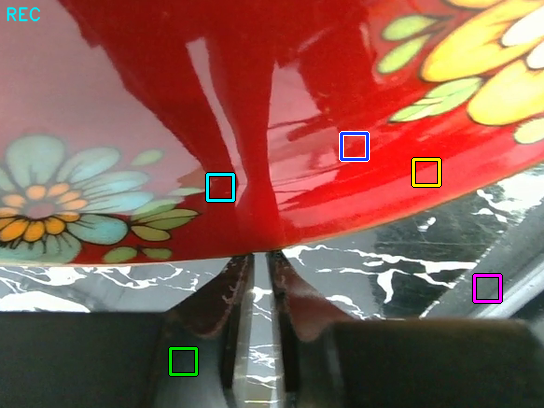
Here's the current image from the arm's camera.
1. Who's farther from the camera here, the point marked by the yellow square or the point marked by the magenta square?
The point marked by the magenta square.
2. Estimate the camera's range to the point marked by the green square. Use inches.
1.9 inches.
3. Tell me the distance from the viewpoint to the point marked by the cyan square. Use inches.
4.5 inches.
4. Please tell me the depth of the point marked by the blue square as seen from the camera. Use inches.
4.0 inches.
